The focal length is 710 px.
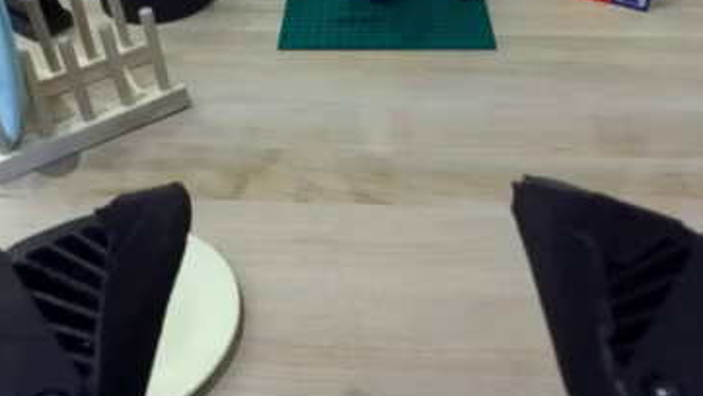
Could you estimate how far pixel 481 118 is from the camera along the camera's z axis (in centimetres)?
45.8

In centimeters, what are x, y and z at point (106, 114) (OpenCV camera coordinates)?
(-15.3, -5.2, 44.0)

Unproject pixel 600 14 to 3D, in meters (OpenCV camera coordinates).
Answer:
(0.195, -0.143, 0.548)

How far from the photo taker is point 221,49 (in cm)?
51.9

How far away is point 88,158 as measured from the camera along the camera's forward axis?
1.426 feet

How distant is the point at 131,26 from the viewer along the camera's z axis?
0.544 metres

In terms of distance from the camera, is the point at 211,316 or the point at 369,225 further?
the point at 369,225

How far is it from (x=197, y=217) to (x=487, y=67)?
23.2 cm

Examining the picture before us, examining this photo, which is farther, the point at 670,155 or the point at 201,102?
the point at 201,102

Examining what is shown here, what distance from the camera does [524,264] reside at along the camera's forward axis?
371 mm

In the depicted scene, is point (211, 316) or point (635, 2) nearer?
point (211, 316)

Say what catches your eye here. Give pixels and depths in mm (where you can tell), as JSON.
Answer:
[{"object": "cream plate", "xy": [193, 324], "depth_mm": 340}, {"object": "rack", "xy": [76, 92]}]

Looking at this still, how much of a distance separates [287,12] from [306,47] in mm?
54

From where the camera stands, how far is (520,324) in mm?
346

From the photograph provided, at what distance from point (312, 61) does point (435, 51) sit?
90 millimetres

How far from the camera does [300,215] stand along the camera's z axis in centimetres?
39.9

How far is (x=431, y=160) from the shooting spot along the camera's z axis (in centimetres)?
42.9

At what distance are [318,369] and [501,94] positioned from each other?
23.8cm
